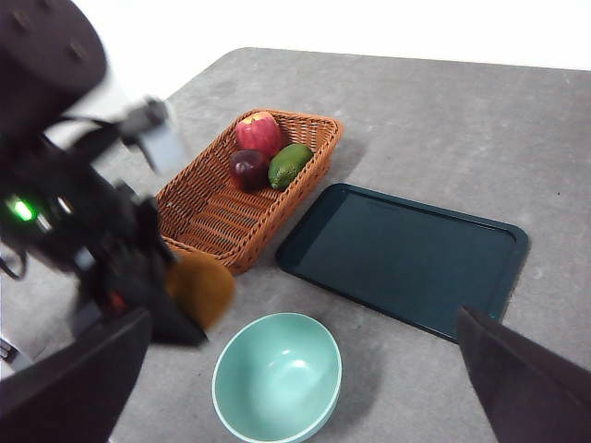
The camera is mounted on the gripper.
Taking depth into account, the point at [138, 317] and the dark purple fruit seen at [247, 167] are 48.6 centimetres apart.
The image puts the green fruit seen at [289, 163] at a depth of 58.0 centimetres.
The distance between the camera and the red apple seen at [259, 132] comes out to 62.3 centimetres.
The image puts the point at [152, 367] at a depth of 47.0 centimetres.
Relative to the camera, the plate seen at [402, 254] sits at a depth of 49.6 centimetres.
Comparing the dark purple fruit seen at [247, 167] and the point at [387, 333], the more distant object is the dark purple fruit seen at [247, 167].
